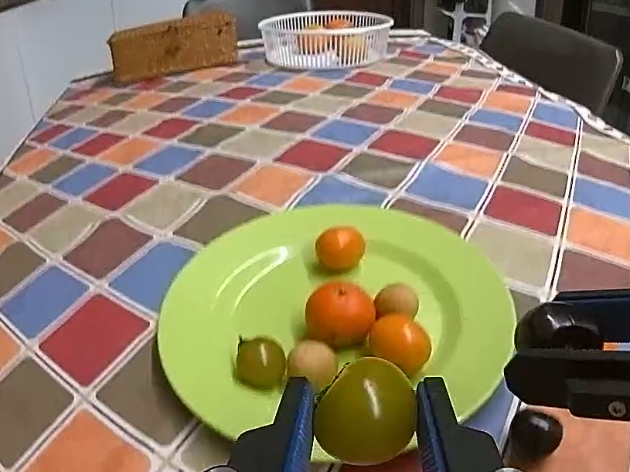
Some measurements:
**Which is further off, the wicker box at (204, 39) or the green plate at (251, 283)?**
Looks like the wicker box.

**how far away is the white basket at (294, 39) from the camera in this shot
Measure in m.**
About 0.755 m from the camera.

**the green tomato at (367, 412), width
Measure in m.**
It measures about 0.024 m.

